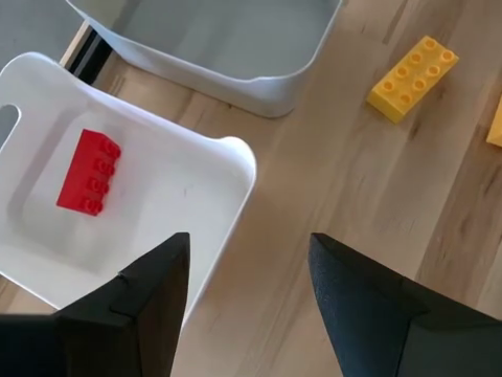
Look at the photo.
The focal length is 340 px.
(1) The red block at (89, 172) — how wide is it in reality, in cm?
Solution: 3.3 centimeters
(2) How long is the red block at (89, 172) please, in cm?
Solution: 6.3 centimeters
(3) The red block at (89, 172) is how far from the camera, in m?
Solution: 0.262 meters
